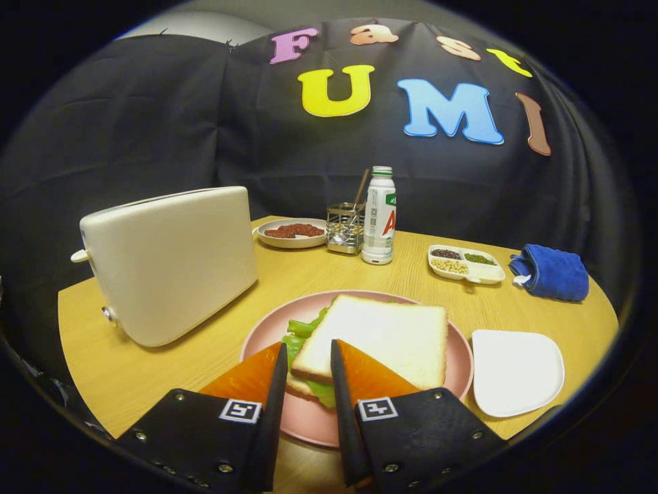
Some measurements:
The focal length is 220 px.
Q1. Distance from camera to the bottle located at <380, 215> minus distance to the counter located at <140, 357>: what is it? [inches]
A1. 9.6 inches

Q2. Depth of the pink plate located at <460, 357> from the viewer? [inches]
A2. 6.5 inches

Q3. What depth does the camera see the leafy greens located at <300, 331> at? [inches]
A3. 7.7 inches

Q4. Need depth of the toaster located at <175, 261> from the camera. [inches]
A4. 7.7 inches

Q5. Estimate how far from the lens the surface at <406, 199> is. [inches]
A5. 29.5 inches

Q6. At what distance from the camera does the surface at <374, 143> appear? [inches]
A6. 28.8 inches

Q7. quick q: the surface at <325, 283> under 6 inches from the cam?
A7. No

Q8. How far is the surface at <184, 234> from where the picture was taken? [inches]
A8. 8.0 inches

